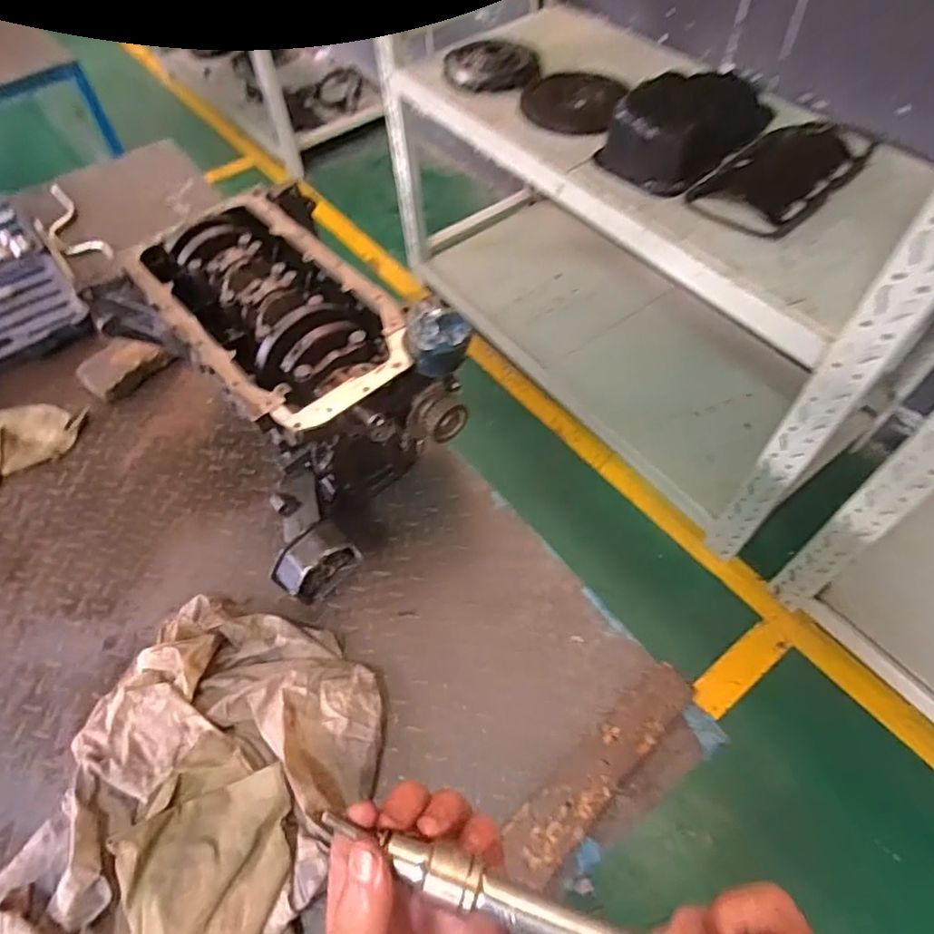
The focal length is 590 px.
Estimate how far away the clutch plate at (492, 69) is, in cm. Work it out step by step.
Opposite edges: (442, 67), (540, 65)
Real span ≈ 24.8 cm
Span in pixels = √((540 − 442)² + (67 − 65)²) = 98 px
Distance = focal length × real span ÷ span in pixels = 590 × 24.8 ÷ 98 = 149.3 cm
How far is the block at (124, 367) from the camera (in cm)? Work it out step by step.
Opposite edges: (89, 393), (155, 344)
Real span ≈ 14.5 cm
Span in pixels = √((155 − 89)² + (393 − 344)²) = 82 px
Distance = focal length × real span ÷ span in pixels = 590 × 14.5 ÷ 82 = 104.3 cm
